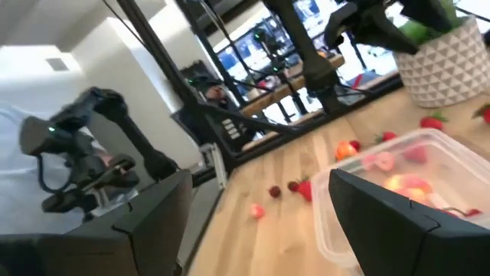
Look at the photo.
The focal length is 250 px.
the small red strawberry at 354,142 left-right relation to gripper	right
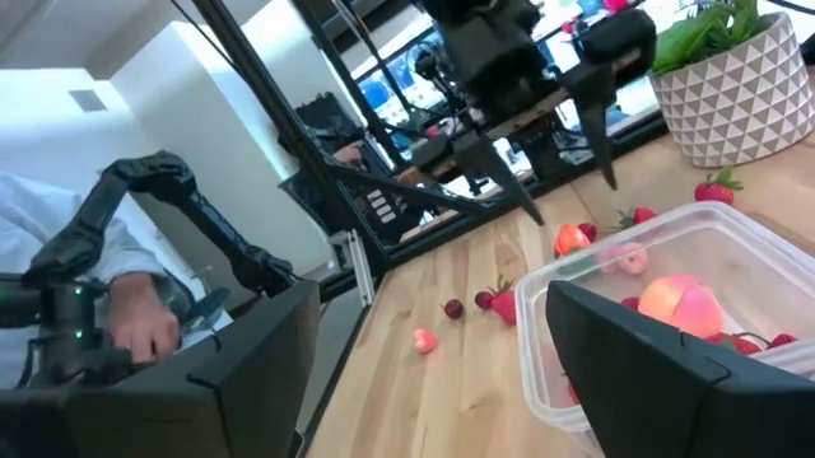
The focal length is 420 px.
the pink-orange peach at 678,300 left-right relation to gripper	right
